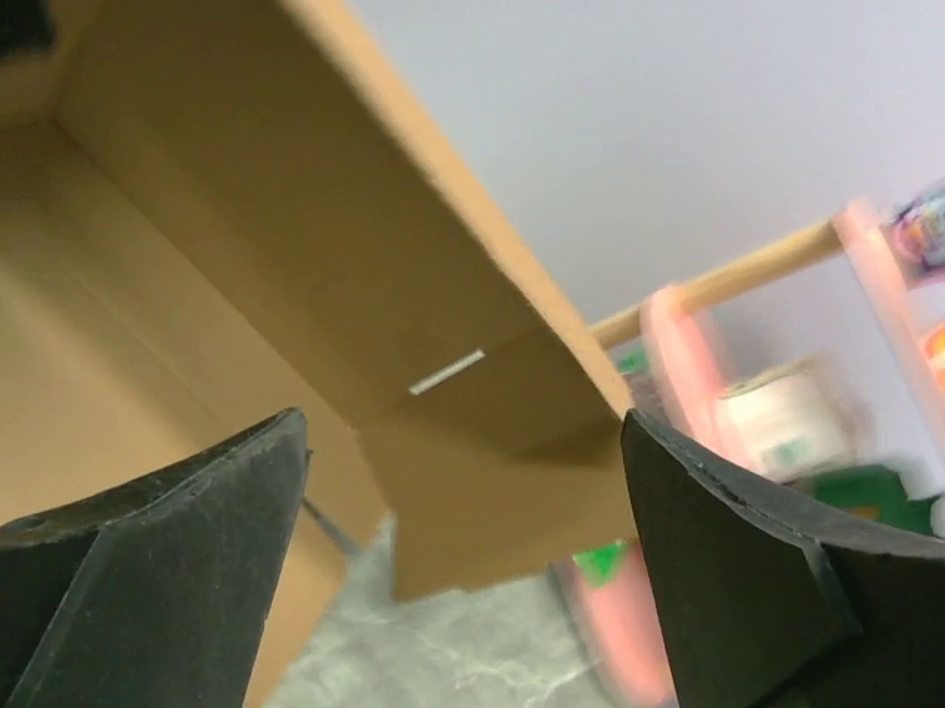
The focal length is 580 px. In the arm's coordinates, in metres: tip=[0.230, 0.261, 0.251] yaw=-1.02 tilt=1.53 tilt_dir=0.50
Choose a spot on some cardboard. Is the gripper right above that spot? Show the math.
Cardboard: at (247, 235)
Spot straight below the gripper: (105, 585)
Gap right in the picture ≈ -0.020 m (measured in the arm's xy plane; from this camera angle, the point appears right of the landing spot)
Gap up in the picture ≈ 0.167 m
Picture right, in the arm's axes = (cos(yaw), sin(yaw)) = (cos(-1.02), sin(-1.02)) = (0.523, -0.852)
Picture up, in the arm's axes = (-sin(yaw), cos(yaw)) = (0.852, 0.523)
Move = gap right × picture right + gap up × picture up = -0.020 × (0.523, -0.852) + 0.167 × (0.852, 0.523) = (0.132, 0.104) m
New position = tip + move = (0.230, 0.261) + (0.132, 0.104) = (0.362, 0.365) m
Length of the move = √(0.132² + 0.104²) = 0.168 m
Lined up (within 0.02 m)? 0.168 ≥ 0.02, so no
